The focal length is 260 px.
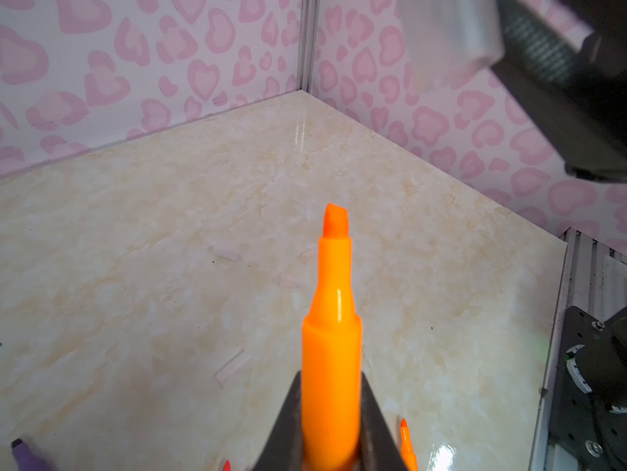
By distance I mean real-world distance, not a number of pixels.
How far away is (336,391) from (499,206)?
1.971ft

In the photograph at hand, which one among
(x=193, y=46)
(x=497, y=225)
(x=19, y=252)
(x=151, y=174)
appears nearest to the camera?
(x=19, y=252)

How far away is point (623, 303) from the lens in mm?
394

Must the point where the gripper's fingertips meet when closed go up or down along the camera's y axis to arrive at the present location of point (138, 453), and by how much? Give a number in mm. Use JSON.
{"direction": "down", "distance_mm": 121}

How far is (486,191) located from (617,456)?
1.523 feet

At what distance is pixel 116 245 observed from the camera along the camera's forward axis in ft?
1.165

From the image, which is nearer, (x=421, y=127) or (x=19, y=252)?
(x=19, y=252)

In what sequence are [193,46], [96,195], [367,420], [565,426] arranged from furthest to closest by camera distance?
[193,46], [96,195], [565,426], [367,420]

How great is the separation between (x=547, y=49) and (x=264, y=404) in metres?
0.299

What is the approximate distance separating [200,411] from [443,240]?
401 mm

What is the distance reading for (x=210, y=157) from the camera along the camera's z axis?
497mm

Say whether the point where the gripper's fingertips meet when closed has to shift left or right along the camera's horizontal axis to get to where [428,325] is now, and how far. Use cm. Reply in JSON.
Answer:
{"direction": "right", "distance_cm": 14.5}

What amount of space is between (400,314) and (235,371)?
0.207 meters

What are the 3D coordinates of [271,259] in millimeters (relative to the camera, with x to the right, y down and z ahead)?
(-57, 31, 369)

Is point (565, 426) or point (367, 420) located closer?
point (367, 420)

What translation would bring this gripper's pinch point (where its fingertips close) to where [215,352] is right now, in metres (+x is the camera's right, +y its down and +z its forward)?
(-0.108, 0.065, 0.193)

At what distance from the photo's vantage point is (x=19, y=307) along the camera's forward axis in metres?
0.295

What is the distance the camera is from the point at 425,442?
255 millimetres

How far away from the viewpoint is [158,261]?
347 millimetres

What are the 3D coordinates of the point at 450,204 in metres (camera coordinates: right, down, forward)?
(0.270, -0.056, 0.501)

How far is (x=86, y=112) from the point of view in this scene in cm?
46.4

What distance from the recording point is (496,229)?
47.1 centimetres

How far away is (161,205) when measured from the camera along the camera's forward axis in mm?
407

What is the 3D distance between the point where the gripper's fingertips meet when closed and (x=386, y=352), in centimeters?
24.1

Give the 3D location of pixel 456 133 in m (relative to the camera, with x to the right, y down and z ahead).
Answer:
(0.326, -0.216, 0.578)

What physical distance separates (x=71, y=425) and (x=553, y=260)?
0.671 metres

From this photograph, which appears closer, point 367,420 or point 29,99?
point 367,420
